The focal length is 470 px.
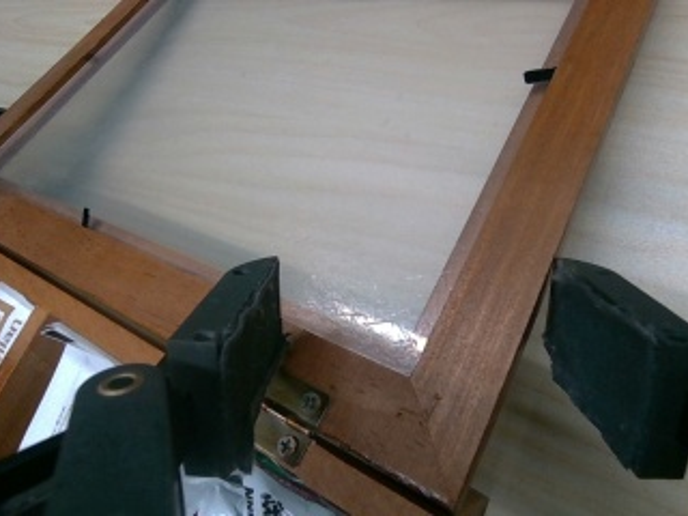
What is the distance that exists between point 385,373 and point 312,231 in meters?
0.09

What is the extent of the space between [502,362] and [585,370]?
0.01m

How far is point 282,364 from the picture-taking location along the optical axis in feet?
0.32

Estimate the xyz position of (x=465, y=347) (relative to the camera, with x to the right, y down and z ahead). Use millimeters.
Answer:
(25, 18, 93)

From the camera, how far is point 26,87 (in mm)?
323

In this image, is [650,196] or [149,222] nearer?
[650,196]

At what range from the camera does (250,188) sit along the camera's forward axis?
19.9cm

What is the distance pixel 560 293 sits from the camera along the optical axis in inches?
3.41

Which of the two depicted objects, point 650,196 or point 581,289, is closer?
point 581,289

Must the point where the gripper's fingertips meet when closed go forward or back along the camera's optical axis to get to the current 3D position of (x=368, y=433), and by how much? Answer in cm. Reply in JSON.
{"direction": "back", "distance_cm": 2.1}

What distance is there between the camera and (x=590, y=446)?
11.4 centimetres

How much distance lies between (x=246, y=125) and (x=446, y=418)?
0.17m

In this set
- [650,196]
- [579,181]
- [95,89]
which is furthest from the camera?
[95,89]

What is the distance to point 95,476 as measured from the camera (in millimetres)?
49

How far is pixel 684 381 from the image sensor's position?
6.1 cm

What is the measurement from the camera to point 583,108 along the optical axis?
11.4cm

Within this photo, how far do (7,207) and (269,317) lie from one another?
0.500ft

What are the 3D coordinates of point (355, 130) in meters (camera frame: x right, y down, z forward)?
(0.005, -0.051, 0.186)

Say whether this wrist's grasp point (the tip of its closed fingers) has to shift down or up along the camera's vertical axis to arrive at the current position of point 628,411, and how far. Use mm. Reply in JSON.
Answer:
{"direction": "down", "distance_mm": 17}

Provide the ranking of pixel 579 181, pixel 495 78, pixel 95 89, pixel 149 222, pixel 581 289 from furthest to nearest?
1. pixel 95 89
2. pixel 149 222
3. pixel 495 78
4. pixel 579 181
5. pixel 581 289

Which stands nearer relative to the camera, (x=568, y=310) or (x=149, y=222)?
(x=568, y=310)

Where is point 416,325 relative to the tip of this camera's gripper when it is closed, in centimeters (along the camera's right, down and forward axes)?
(0.7, 1.5, 3.4)

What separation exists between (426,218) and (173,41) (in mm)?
198

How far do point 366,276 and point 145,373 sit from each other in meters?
0.10

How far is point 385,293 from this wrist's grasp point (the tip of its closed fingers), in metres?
0.04

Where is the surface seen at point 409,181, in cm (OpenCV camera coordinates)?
(2.4, -2.7, 16.7)

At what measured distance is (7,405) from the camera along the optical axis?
14.1 centimetres
